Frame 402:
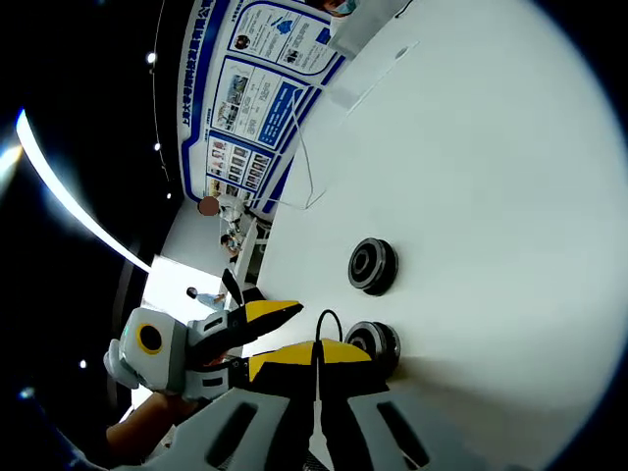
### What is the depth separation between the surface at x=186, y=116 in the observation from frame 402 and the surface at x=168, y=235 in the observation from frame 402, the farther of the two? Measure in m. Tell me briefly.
1.60 m more distance.

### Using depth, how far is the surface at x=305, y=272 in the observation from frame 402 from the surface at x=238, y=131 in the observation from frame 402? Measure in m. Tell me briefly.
Roughly 2.79 m.

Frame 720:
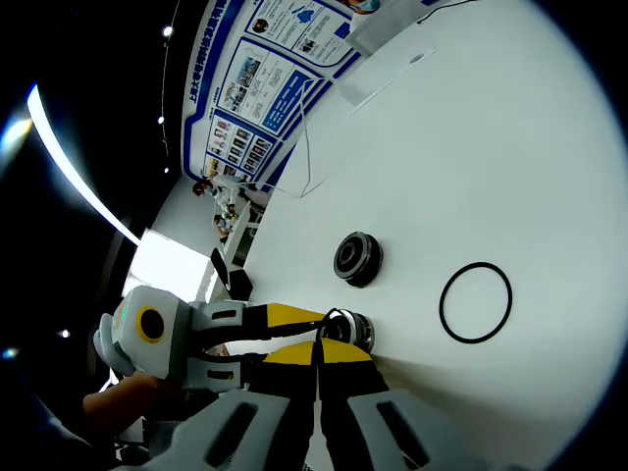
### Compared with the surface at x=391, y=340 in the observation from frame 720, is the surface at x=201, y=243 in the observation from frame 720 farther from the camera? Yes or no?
Yes.

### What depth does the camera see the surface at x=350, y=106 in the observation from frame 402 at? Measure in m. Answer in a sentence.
It's about 0.38 m away.

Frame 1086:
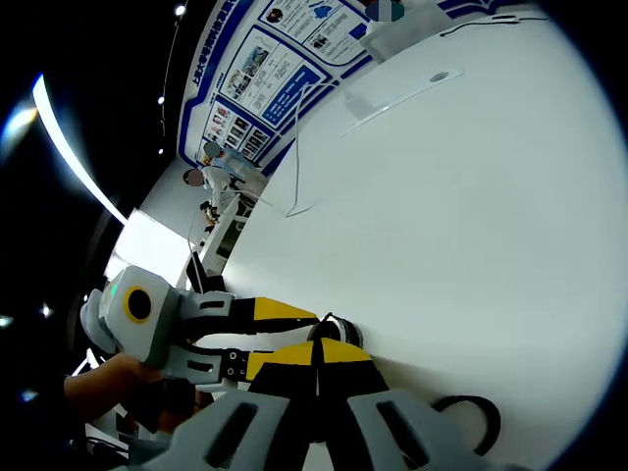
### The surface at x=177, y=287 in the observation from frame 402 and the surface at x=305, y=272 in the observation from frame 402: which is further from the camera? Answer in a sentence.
The farther one is the surface at x=177, y=287 in the observation from frame 402.

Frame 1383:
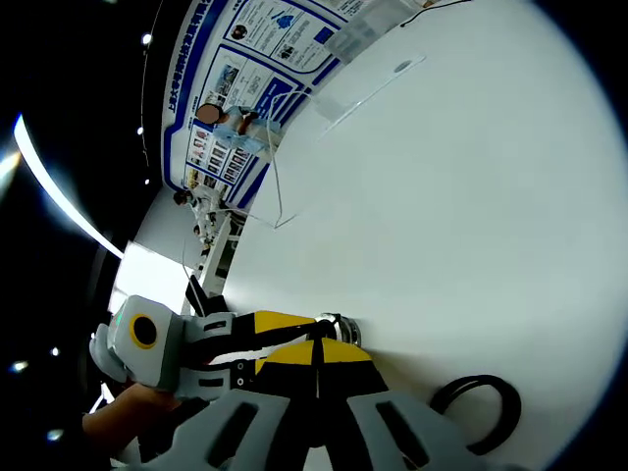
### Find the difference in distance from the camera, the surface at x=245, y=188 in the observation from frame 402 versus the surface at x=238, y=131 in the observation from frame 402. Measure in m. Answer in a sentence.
That's about 1.19 m.

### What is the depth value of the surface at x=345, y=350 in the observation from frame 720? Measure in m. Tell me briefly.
Somewhere near 0.10 m.

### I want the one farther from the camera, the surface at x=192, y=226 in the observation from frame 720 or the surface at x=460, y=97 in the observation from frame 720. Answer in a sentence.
I'd go with the surface at x=192, y=226 in the observation from frame 720.

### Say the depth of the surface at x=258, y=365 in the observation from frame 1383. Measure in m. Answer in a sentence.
I'd say 0.12 m.

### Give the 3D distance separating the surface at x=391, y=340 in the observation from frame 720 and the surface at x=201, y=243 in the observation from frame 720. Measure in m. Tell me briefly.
About 4.45 m, straight-line.

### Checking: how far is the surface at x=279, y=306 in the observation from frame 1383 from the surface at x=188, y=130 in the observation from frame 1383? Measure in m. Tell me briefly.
Around 3.22 m, point to point.

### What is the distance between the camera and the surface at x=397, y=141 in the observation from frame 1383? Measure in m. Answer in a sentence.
The depth is 0.18 m.

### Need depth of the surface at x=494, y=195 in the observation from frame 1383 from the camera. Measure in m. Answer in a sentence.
It's roughly 0.09 m from the lens.

